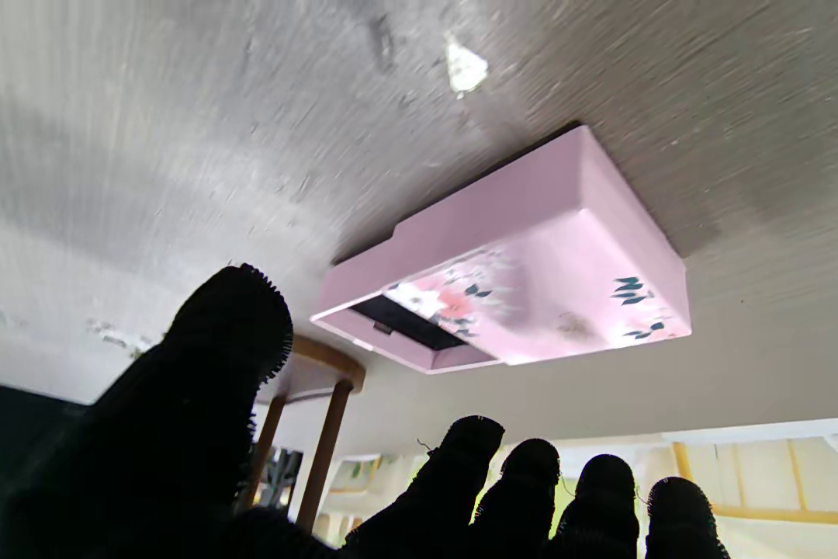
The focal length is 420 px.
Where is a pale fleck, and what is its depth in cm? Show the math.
Pixel: (465, 68)
Opposite edges: (446, 65), (486, 60)
Apparent size = √((486 − 446)² + (65 − 60)²) = 40 px
Physical size ≈ 1.2 cm
Depth = focal length × physical size ÷ apparent size = 420 × 1.2 ÷ 40 = 12.6 cm
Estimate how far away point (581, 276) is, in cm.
14.1
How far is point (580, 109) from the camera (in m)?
0.127
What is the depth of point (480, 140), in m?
0.142
